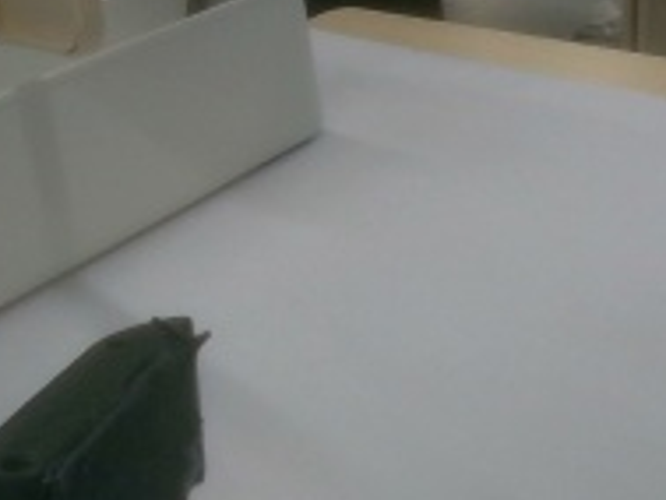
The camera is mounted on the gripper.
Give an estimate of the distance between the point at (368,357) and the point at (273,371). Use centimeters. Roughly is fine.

About 4 cm, straight-line.

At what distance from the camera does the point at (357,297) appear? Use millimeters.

336 mm.

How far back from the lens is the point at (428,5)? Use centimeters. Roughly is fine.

I'd estimate 157 cm.

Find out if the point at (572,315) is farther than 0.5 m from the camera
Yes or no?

No.

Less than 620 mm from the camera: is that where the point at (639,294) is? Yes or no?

Yes.

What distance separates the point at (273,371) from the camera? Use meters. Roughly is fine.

Close to 0.31 m.

